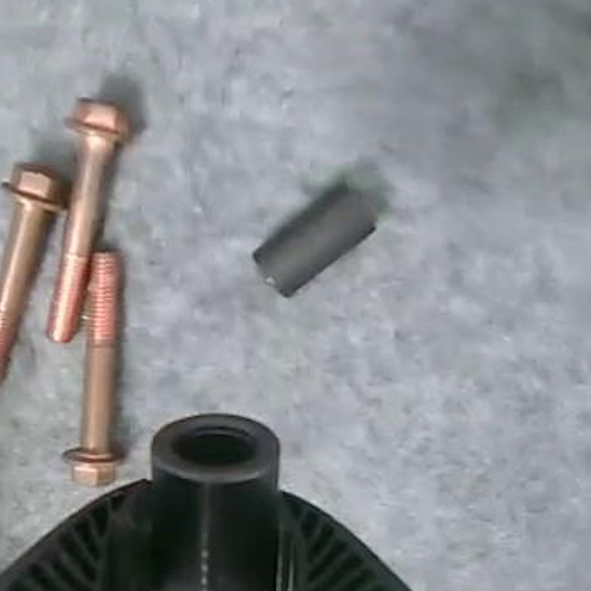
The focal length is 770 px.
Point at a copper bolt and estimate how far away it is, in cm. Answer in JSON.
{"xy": [99, 123], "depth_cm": 22.0}
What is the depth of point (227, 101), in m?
0.229
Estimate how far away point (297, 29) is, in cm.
22.2
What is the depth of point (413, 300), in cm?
23.6
